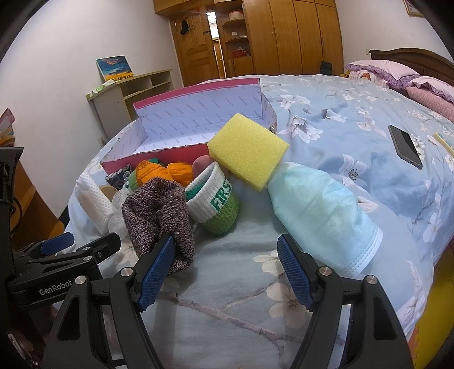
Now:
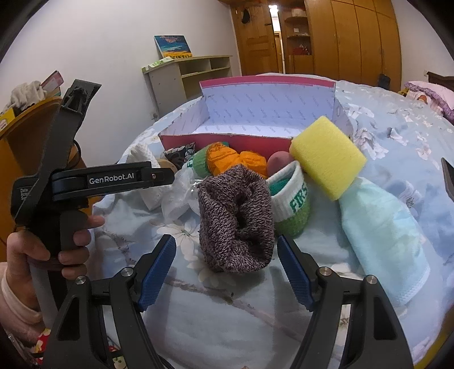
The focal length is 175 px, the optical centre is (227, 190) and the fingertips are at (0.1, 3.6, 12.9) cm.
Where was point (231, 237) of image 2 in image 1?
[149, 240]
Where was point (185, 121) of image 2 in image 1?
[124, 145]
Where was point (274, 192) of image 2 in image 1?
[193, 195]
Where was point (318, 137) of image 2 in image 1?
[233, 135]
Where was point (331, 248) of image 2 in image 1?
[267, 236]
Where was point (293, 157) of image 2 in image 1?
[213, 159]
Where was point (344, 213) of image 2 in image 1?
[275, 200]
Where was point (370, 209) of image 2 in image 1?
[298, 190]
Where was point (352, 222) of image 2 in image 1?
[284, 208]
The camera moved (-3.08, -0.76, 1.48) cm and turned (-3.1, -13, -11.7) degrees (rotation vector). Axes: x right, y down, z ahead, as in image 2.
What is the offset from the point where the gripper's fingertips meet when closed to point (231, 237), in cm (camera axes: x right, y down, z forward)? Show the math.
Same point in image 1: (149, 240)
Lens distortion: too large to triangulate
Estimated depth ≈ 10.0 cm
Right of the camera = (x − centre x) × depth ÷ focal length = (231 − 227) × 10.0 ÷ 175 = 0.2 cm
Down from the camera = (y − centre y) × depth ÷ focal length = (237 − 190) × 10.0 ÷ 175 = 2.7 cm
From the fingertips = (right, down, depth) − fingertips = (0.2, 2.7, 10.0) − (0.1, 3.6, 12.9) = (0.1, -0.9, -2.9) cm
Between the fingers? maybe
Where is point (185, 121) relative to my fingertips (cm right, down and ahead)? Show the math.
Same point in image 1: (124, 145)
Lens distortion: too large to triangulate
Estimated depth ≈ 31.2 cm
Right of the camera ≈ -7.9 cm
Down from the camera ≈ -13.2 cm
From the fingertips = (right, down, depth) − fingertips = (-7.9, -13.2, 31.2) − (0.1, 3.6, 12.9) = (-8.0, -16.8, 18.3) cm
Between the fingers? no
